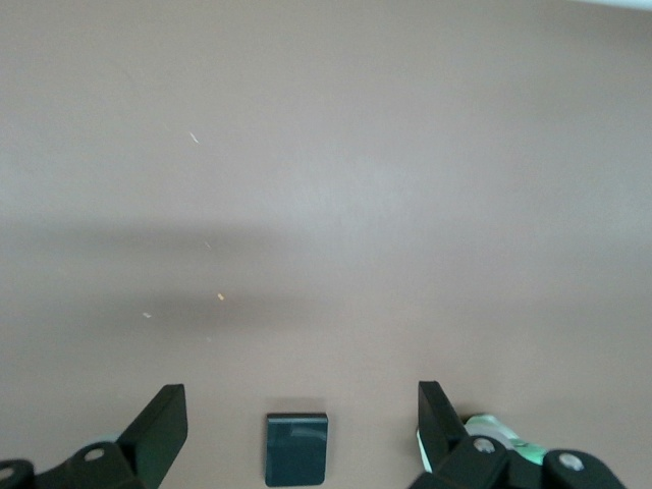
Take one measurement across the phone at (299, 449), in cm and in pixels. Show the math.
Actual size ≈ 6.9 cm
Edges: (266, 449), (326, 449)
Size in pixels = 326 - 266 = 60 px
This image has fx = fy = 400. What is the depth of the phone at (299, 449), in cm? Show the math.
Distance from the camera = focal length × actual size / size in pixels = 400 × 6.9 / 60 = 46.0 cm
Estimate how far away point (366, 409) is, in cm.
47.3
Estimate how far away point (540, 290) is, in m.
0.487
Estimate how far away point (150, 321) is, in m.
0.430
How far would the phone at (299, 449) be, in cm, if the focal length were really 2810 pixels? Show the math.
Distance from the camera = focal length × actual size / size in pixels = 2810 × 6.9 / 60 = 323.1 cm
